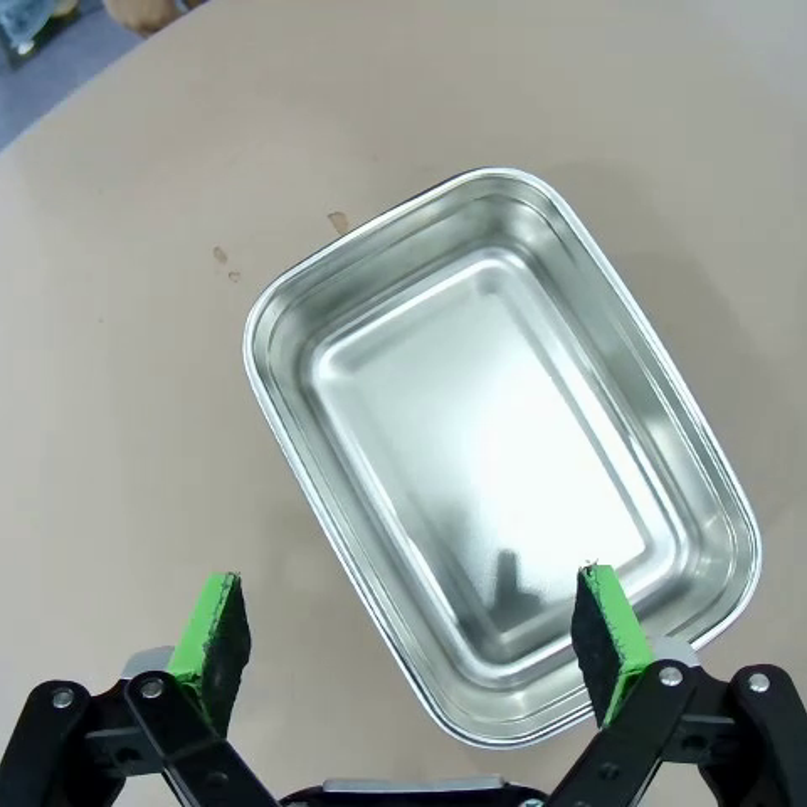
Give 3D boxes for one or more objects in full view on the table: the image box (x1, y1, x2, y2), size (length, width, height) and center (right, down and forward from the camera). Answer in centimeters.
silver metal tray: [244, 168, 760, 746], [19.7, 12.9, 5.1], [3.9, 2.5, 21.9] cm

